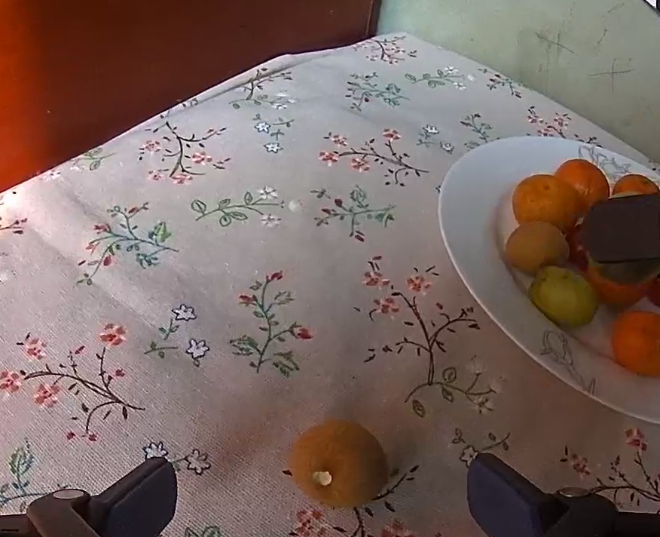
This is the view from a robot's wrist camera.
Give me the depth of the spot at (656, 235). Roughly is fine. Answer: 13 centimetres
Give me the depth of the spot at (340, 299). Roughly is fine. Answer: 24 centimetres
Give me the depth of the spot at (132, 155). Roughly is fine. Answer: 29 centimetres
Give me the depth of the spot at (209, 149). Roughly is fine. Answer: 30 centimetres
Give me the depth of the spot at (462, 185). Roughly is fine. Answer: 28 centimetres
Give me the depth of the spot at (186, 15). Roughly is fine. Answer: 31 centimetres
